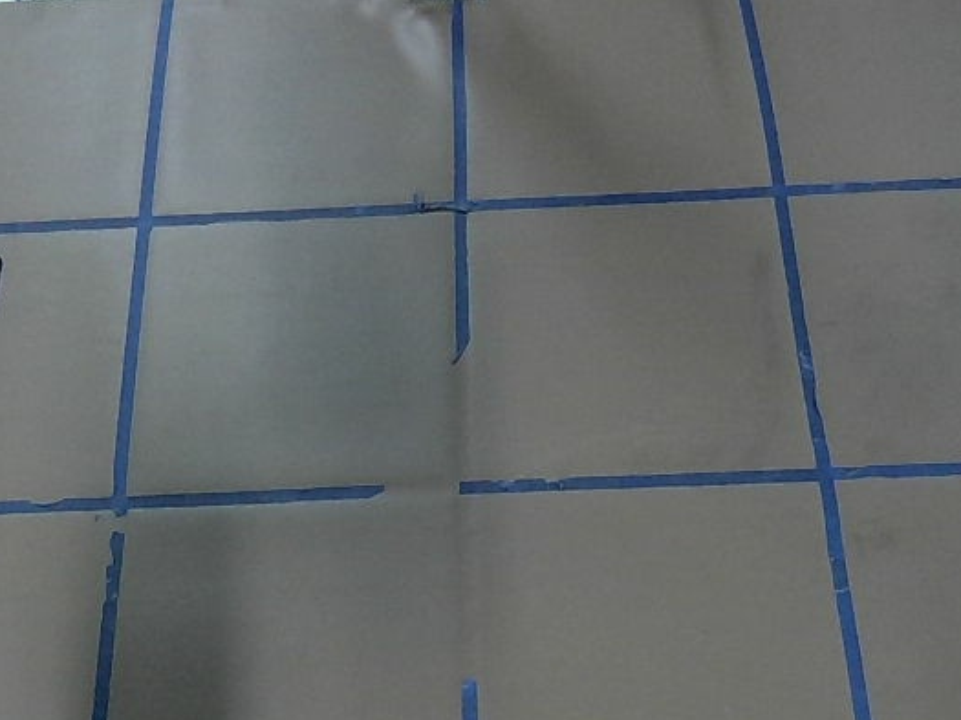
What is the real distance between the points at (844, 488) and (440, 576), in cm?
28.1
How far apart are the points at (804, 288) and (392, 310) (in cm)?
30.2
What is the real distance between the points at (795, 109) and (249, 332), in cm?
46.0
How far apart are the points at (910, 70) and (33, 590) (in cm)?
77.4
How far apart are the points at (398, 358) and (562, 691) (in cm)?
27.5
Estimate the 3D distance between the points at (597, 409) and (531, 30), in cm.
35.2
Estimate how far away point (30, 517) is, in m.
0.90
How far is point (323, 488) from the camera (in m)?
0.89
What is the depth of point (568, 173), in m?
0.99
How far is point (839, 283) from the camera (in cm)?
93.7
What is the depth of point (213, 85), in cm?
104.3
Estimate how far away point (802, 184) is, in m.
0.97
